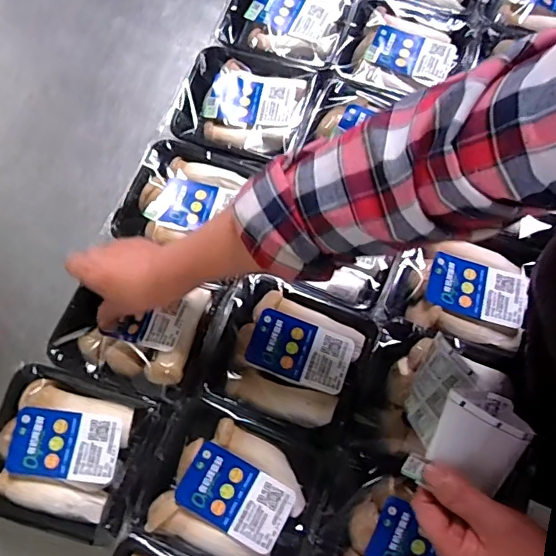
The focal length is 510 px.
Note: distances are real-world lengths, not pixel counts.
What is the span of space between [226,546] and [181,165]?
39.9 centimetres

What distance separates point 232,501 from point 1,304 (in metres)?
0.350

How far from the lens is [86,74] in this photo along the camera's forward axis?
68.3 centimetres

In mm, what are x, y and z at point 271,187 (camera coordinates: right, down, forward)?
(-5, -64, 358)

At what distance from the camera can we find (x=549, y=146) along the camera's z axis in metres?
0.240

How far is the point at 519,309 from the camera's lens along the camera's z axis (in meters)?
0.507

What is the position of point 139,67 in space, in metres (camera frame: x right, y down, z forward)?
(-0.187, -0.283, 0.679)

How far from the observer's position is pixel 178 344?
1.604 feet

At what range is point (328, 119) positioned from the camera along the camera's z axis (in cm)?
58.3

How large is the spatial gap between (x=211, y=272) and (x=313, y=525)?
248 mm

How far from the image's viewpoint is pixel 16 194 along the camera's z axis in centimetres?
60.7

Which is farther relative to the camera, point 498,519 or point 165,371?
point 165,371

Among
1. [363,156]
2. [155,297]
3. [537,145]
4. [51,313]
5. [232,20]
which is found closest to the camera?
[537,145]

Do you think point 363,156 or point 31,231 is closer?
point 363,156

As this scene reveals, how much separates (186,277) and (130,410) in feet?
0.515

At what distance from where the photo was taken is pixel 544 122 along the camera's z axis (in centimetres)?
23.8

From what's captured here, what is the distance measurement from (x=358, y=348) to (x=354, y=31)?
1.290ft

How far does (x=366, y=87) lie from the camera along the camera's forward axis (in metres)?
0.602

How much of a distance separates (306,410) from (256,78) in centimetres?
39.6

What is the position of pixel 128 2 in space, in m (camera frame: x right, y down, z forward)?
(-0.209, -0.384, 0.705)

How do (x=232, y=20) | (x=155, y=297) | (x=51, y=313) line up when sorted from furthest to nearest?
(x=232, y=20)
(x=51, y=313)
(x=155, y=297)

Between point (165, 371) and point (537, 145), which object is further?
point (165, 371)

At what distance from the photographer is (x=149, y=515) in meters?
0.460
